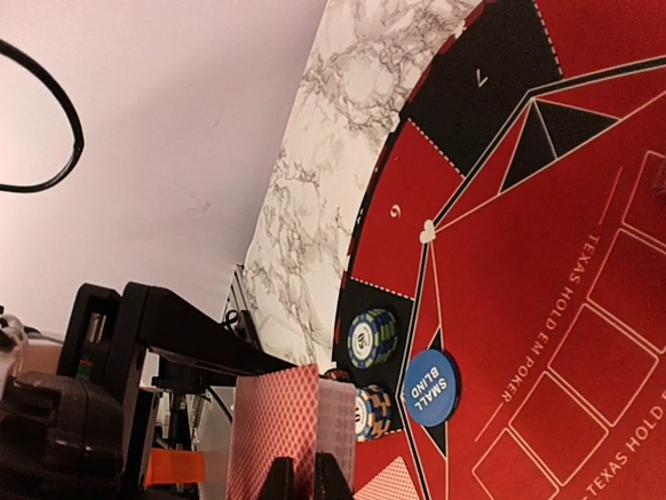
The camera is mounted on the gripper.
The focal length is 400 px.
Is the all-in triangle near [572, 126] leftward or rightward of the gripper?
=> Right
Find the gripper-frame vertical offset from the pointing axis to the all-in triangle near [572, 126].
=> 8.5 cm up
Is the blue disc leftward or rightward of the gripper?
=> Right
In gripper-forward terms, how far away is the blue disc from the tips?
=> 11.0 cm
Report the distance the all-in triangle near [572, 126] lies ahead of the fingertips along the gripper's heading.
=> 11.0 cm
